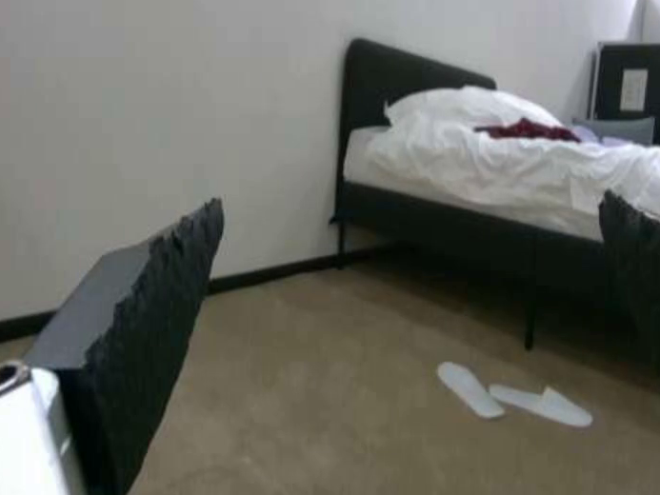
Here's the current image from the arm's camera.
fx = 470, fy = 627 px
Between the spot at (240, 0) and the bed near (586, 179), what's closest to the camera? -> The bed near (586, 179) is nearer.
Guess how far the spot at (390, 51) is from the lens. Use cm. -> The depth is 216.6cm.
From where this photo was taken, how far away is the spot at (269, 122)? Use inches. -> I'd estimate 72.7in.
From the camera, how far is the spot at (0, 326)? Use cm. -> Its depth is about 137.1cm.
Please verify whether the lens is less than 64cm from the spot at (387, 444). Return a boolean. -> false
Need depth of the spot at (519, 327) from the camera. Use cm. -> About 166.6cm.
